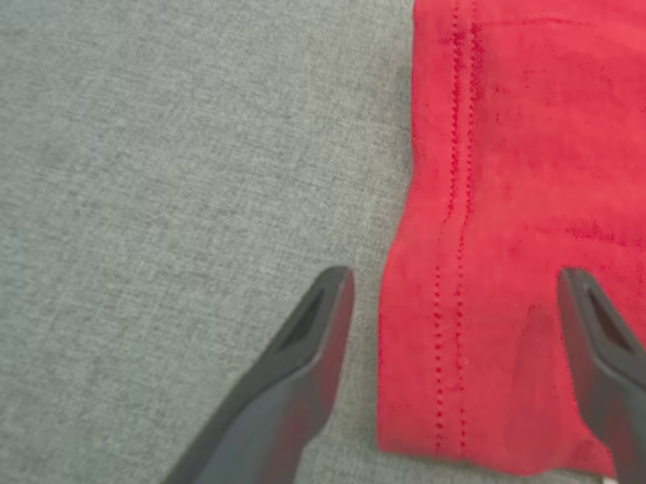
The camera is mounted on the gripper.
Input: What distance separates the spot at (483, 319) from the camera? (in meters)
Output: Somewhere near 0.115 meters.
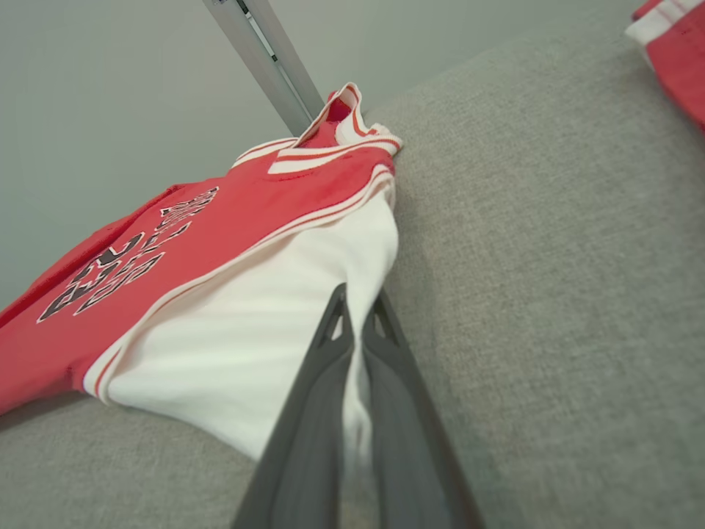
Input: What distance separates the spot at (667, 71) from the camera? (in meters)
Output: Somewhere near 0.126 meters.
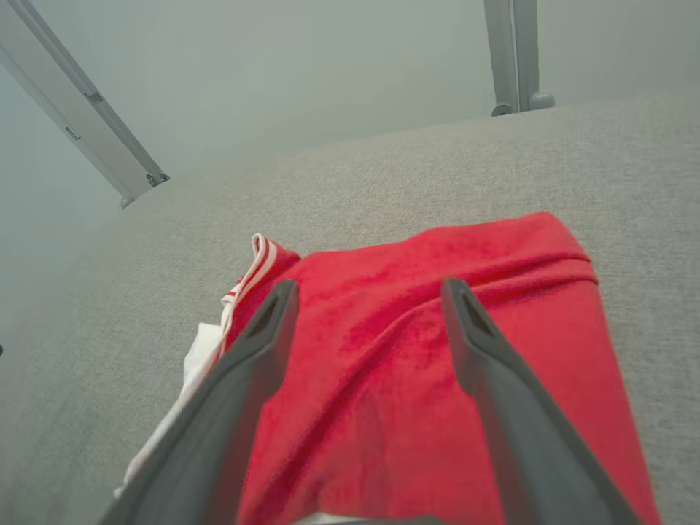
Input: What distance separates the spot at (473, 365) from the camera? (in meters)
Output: Somewhere near 0.079 meters.
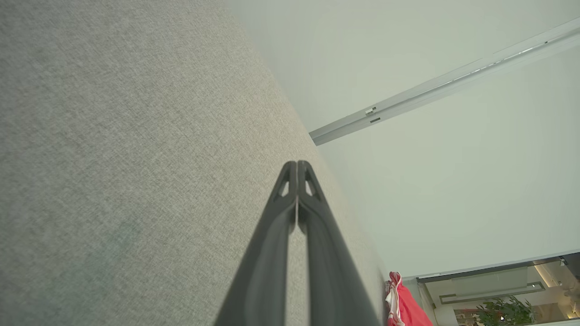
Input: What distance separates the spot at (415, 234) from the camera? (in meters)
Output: Somewhere near 1.019 meters.
